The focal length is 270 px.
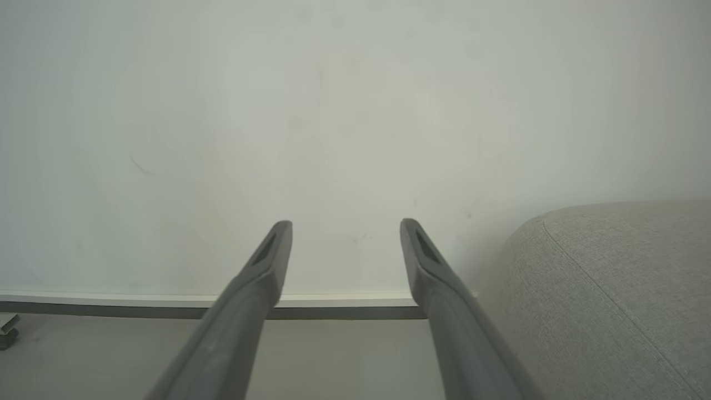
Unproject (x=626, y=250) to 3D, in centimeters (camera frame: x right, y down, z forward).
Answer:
(25.5, 4.8, 24.5)

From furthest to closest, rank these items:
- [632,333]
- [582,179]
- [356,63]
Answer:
[582,179], [356,63], [632,333]

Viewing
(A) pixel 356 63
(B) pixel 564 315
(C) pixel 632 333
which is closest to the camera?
(C) pixel 632 333

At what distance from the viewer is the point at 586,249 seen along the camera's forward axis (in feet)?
0.864

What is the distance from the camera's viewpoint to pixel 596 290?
23.0 centimetres

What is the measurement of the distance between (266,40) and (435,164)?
11.08 inches

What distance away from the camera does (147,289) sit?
54.7 centimetres

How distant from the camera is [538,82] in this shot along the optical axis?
350mm

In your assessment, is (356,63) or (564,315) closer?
(564,315)

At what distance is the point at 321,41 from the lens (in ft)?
1.092

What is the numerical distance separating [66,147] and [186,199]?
0.627 ft

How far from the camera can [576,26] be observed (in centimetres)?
31.7

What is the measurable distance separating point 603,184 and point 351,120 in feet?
1.338

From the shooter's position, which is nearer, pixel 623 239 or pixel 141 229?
pixel 623 239

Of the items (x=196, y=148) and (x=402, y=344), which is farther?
(x=402, y=344)

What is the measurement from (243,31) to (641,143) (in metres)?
0.575

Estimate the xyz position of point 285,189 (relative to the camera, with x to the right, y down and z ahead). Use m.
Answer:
(-0.109, -0.015, 0.432)

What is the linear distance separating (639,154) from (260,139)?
22.21 inches

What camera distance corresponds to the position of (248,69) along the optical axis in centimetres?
34.9

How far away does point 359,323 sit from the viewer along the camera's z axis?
555 mm

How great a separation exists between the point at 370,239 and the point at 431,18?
334 millimetres

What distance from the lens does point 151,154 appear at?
0.406 meters

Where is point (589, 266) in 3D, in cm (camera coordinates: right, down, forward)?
(22.0, 6.4, 24.8)
